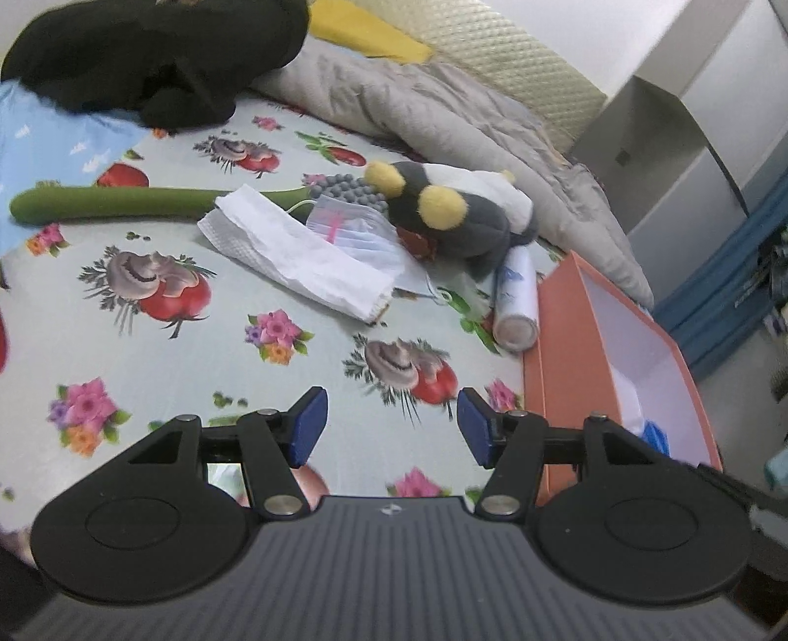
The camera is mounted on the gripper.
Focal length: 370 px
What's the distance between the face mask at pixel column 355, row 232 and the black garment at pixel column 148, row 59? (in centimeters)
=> about 39.8 cm
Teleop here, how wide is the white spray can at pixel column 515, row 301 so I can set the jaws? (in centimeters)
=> about 5.8 cm
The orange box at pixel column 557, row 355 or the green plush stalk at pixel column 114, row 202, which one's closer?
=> the green plush stalk
